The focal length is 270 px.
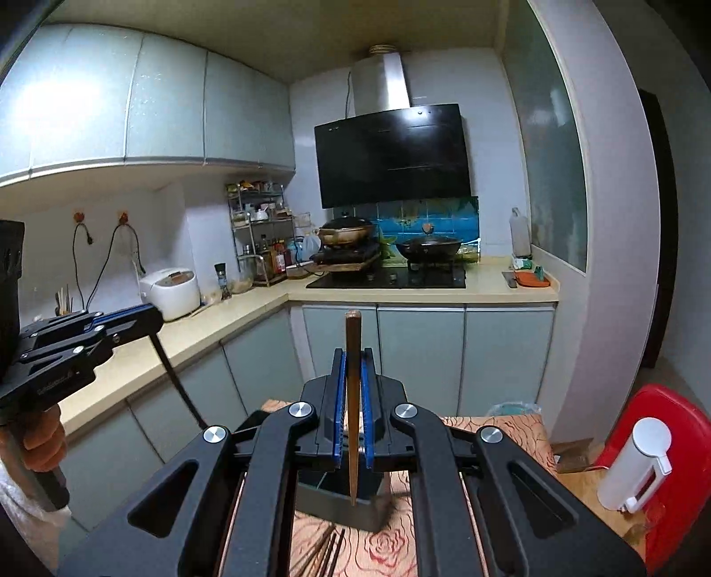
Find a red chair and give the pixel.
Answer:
(680, 466)

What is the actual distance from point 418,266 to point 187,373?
1159 millimetres

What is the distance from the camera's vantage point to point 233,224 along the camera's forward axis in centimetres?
141.2

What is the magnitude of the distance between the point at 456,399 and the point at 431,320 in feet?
1.362

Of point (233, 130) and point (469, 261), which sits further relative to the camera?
point (469, 261)

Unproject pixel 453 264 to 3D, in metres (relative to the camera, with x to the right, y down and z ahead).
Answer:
(0.553, -0.147, 1.430)

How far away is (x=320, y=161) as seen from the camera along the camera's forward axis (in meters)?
1.476

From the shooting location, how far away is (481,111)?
117.0 cm

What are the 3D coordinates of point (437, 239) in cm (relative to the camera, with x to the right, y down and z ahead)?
(38.3, -23.6, 118.2)

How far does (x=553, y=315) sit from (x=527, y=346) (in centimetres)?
16.8

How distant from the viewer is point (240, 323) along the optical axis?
985 millimetres

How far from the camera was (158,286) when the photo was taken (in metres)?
0.937

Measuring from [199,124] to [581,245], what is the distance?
1.572m

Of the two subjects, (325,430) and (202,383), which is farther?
(202,383)

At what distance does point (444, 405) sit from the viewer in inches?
45.64

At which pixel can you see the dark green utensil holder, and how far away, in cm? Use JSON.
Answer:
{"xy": [342, 502], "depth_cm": 26.9}

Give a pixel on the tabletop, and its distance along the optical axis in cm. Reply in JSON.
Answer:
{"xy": [524, 436], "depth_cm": 40.7}

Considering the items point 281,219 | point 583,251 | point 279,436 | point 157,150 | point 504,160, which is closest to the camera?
point 279,436

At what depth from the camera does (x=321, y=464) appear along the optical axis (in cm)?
6.5

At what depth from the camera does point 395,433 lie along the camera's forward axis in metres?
0.073

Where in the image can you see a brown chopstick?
(352, 400)

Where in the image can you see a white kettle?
(636,471)
